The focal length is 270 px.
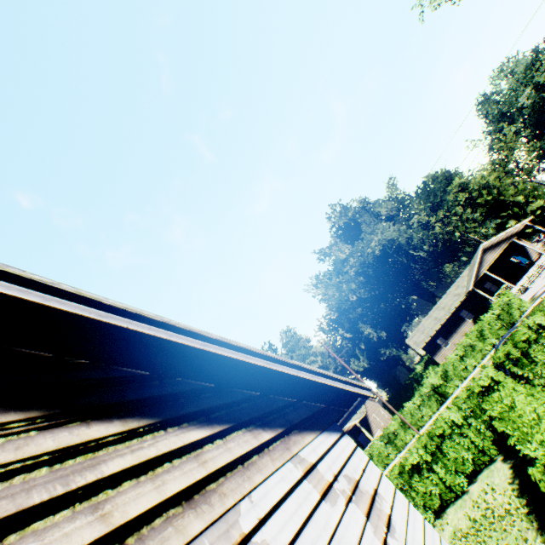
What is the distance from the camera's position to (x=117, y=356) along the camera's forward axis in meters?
2.58

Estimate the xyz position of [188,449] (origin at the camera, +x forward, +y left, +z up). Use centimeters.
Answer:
(235, 72, -153)

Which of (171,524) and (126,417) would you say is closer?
(171,524)

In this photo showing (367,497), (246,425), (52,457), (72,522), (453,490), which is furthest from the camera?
(453,490)

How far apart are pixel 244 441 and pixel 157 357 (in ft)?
4.17

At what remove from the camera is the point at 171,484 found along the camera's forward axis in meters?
2.00

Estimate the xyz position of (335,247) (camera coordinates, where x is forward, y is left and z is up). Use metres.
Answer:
(68.38, -15.70, 6.30)

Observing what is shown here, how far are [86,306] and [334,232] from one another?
71054mm

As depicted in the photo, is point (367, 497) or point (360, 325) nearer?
point (367, 497)

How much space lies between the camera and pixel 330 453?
373cm

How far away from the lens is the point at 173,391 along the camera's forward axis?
283cm

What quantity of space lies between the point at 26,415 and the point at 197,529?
1372mm

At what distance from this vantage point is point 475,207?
56500 millimetres

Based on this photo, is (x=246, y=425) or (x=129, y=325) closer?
(x=129, y=325)

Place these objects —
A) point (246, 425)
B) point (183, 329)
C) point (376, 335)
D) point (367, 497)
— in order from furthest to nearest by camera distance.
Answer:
point (376, 335), point (367, 497), point (246, 425), point (183, 329)

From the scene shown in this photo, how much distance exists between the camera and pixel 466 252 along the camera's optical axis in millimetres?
75500

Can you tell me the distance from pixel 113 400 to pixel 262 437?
168 cm

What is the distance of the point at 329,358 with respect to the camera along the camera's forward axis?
7712 centimetres

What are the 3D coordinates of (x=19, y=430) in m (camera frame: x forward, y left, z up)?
(1.69, 1.57, -0.98)

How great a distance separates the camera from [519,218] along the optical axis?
5169 cm

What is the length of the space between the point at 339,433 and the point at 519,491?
8.08 meters

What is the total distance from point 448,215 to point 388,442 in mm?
49471

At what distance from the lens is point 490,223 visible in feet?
223
